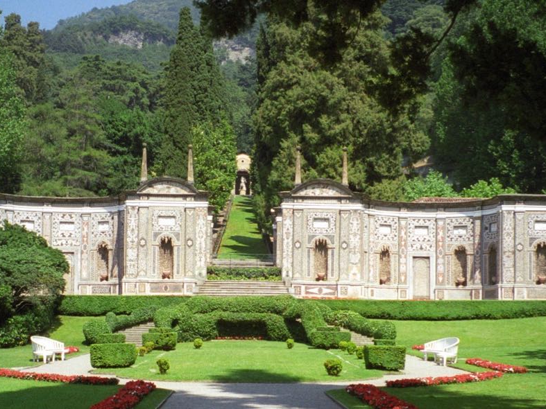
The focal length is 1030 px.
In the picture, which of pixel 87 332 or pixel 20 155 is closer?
pixel 87 332

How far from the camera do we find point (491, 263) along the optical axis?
53766 mm

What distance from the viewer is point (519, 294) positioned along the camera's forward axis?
51.2 meters

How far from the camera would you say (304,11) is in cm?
1957

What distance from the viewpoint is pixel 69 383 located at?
2627 cm

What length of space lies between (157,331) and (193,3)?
21.3 metres

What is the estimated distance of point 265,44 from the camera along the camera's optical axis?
78384 mm

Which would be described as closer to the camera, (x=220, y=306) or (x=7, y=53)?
(x=220, y=306)

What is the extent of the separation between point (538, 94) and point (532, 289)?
34.1m

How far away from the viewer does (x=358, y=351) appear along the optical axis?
3429 centimetres

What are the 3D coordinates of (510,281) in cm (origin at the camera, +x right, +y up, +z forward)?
(1191, -388, 5151)

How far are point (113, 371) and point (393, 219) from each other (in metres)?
28.3

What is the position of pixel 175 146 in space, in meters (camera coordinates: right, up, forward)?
(-7.09, 4.20, 74.64)

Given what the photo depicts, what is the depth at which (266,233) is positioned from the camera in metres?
72.0

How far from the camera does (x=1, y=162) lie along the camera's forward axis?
2588 inches

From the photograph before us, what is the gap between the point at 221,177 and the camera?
72.9 m

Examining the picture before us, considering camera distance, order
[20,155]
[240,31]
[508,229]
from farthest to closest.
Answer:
[20,155] > [508,229] > [240,31]

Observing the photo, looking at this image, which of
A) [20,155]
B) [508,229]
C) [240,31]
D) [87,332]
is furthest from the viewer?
[20,155]

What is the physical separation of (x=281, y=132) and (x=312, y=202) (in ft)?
41.7

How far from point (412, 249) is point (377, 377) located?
90.1ft

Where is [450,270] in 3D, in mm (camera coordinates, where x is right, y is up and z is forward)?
(9500, -3544, 54910)

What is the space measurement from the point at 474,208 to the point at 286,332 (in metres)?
16.8

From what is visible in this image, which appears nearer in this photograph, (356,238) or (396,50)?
(396,50)
